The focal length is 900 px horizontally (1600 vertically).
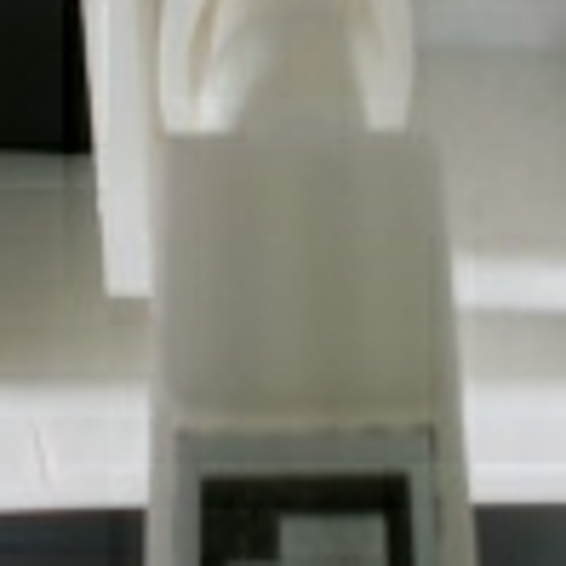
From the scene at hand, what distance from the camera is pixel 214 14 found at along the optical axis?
0.105 meters

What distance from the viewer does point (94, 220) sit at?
15.6 cm

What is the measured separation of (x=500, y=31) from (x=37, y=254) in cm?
8.1

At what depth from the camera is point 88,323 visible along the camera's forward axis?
14.8 cm

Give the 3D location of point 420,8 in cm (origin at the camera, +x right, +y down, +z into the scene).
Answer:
(2.3, -2.6, 15.1)

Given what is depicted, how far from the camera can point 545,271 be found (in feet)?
0.469

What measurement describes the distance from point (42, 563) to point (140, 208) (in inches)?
4.38

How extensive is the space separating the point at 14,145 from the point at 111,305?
0.028m

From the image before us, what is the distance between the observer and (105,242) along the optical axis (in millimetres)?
135

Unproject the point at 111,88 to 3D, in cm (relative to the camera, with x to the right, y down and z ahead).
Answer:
(-2.3, -1.5, 12.1)

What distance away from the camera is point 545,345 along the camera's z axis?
0.147m

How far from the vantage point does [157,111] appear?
126 millimetres

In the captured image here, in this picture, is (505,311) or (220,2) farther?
(505,311)

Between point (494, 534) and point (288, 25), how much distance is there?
149 mm

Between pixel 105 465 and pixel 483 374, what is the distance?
63 mm

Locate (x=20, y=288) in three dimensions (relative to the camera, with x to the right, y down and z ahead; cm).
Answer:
(-4.4, 0.1, 15.0)

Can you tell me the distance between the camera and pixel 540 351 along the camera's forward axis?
14.7cm

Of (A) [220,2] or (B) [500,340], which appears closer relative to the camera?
(A) [220,2]

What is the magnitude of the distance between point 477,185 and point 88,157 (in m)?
0.068

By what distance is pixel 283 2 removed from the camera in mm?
96
